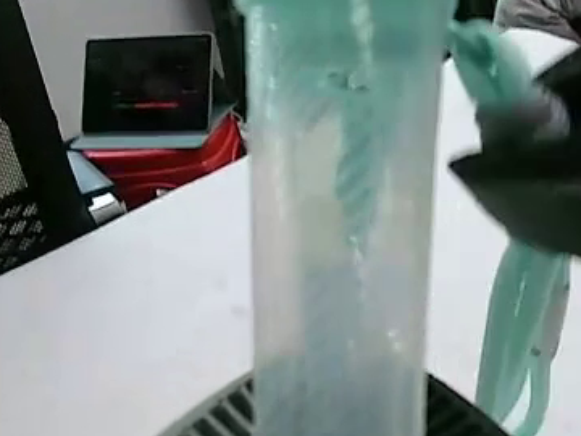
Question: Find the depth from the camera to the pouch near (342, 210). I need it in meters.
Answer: Depth: 0.116 meters.

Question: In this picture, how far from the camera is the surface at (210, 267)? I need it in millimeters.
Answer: I'd say 426 millimeters.

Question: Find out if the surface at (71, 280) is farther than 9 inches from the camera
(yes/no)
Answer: Yes.

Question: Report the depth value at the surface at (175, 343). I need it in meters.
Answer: Depth: 0.377 meters.

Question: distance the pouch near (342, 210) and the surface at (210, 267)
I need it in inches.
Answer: Roughly 12.4 inches.

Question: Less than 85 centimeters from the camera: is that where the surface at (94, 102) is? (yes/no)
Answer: No.

